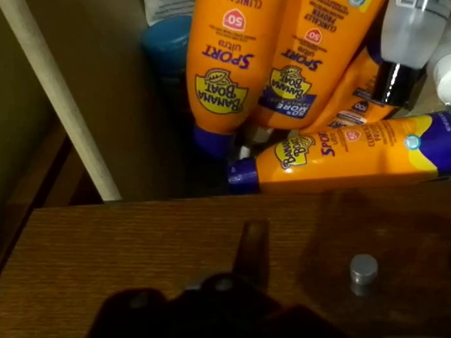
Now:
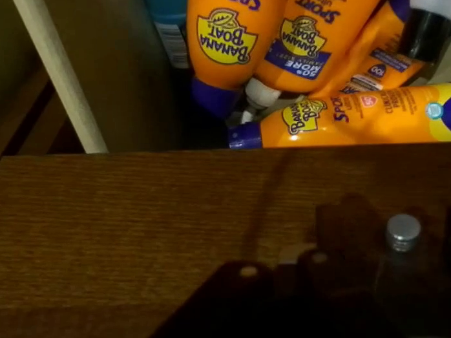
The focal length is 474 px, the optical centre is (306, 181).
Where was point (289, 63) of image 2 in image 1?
[280, 105]
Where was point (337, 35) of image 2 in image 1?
[321, 80]
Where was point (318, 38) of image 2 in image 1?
[304, 83]
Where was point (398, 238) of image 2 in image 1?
[359, 275]
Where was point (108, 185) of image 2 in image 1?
[123, 231]
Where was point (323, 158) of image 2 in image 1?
[303, 202]
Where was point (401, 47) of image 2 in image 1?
[375, 93]
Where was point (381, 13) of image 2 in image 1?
[359, 59]
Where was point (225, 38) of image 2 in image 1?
[219, 93]
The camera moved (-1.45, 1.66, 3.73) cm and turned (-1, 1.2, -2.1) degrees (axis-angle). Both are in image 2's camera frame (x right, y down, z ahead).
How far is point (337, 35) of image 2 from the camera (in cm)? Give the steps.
In image 1: (321, 80)
Lens distortion: small
With the camera's turn undone = (321, 80) rotated by (1, -1.2, 2.1) degrees = (315, 72)
Shift in y = 72 − 35 = 37 px
Pixels from centre = 72 − 181 = -109 px
Depth = (focal length × move down − pixels from centre × move ahead) ÷ shift = (474 × 1.66 − (-109) × 3.73) ÷ 37 = (786.84 − (-406.57)) ÷ 37 = 1193.41 ÷ 37 = 32.3 cm
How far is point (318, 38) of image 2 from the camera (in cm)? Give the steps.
In image 1: (304, 83)
Lens distortion: small
With the camera's turn undone = (304, 83) rotated by (1, -1.2, 2.1) degrees = (298, 74)
Shift in y = 74 − 38 = 36 px
Pixels from centre = 74 − 181 = -107 px
Depth = (focal length × move down − pixels from centre × move ahead) ÷ shift = (474 × 1.66 − (-107) × 3.73) ÷ 36 = (786.84 − (-399.11)) ÷ 36 = 1185.95 ÷ 36 = 32.9 cm
